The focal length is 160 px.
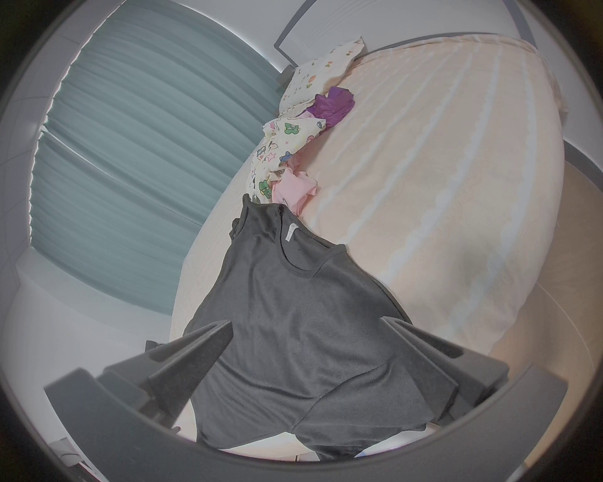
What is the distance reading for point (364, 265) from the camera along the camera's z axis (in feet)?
0.581

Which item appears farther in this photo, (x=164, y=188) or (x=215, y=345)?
(x=164, y=188)

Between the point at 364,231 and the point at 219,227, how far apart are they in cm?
73.6

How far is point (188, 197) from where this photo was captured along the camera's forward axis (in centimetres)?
137.7

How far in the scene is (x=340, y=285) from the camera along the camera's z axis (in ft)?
0.585

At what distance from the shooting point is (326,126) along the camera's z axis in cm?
38.8

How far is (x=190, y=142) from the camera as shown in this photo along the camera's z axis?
1.141 m

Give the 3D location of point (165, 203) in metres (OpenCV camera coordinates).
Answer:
(-1.340, -0.378, 1.292)

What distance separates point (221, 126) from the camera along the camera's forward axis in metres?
1.189

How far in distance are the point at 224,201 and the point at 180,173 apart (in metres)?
0.799

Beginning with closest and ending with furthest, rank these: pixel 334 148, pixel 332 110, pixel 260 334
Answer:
1. pixel 260 334
2. pixel 334 148
3. pixel 332 110

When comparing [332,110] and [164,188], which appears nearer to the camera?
[332,110]

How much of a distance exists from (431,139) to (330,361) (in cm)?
31.3

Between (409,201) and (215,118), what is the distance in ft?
5.528

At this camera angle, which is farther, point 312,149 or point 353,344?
point 312,149

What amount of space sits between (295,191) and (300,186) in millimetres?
14

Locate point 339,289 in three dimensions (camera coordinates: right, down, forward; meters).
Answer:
(0.043, 0.054, 0.178)

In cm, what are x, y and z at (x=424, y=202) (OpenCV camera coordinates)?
(13.8, -4.3, 15.2)

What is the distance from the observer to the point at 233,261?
40.8cm

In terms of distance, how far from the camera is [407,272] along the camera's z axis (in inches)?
5.52

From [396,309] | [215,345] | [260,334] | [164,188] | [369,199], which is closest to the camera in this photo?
[215,345]

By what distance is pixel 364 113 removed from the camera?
0.310 meters

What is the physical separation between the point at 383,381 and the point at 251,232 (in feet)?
1.200
